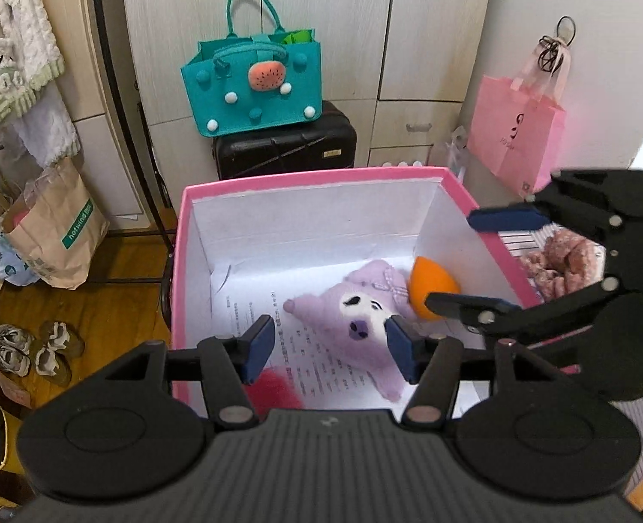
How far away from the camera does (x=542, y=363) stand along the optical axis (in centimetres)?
7.4

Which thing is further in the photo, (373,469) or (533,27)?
(533,27)

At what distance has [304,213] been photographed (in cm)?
24.5

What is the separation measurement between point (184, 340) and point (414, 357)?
11.0cm

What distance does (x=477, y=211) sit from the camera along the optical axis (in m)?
0.195

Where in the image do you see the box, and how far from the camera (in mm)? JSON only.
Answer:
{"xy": [307, 177], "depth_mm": 222}

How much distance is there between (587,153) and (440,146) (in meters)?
0.593

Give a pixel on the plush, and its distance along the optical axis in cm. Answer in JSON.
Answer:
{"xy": [358, 321], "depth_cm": 23.0}

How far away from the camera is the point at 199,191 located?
0.206 m

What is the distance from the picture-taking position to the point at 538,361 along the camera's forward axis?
0.247 ft

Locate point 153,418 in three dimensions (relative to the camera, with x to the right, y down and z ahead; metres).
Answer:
(-0.035, 0.033, 0.054)

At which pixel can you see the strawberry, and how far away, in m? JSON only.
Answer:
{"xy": [272, 390], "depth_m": 0.228}

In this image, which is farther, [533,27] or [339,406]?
[533,27]

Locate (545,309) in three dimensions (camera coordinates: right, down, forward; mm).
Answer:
(94, 21, 110)

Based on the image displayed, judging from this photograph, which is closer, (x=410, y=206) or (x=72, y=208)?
(x=410, y=206)

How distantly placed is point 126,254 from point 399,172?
1221 mm

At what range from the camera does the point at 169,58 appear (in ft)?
2.116

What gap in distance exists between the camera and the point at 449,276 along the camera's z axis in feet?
0.826

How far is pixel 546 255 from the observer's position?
0.291m

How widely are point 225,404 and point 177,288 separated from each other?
10.8 cm
